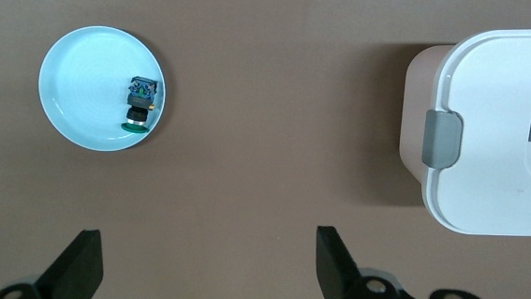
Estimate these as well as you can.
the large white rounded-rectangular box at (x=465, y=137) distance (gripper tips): 34.5 cm
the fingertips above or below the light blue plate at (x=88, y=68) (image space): Below
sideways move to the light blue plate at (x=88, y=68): Left by 20.7 cm
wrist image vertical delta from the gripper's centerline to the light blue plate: Up by 7.1 cm
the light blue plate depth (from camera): 53.9 cm
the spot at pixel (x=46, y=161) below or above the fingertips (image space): Above
